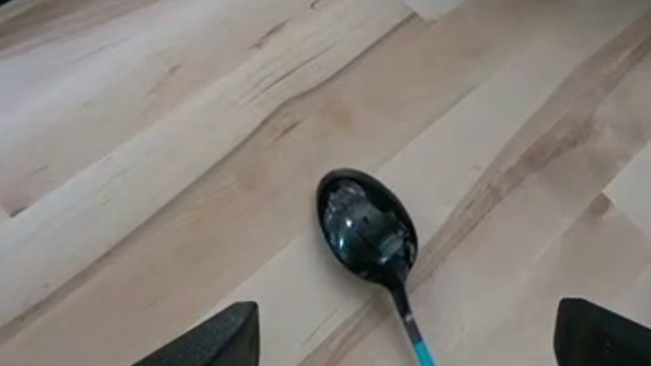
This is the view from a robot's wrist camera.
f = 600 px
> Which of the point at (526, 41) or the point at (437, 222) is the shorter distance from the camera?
the point at (437, 222)
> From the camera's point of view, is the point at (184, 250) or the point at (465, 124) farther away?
the point at (465, 124)
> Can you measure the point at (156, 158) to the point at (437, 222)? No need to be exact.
approx. 14 cm
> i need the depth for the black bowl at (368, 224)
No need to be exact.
approx. 28 cm
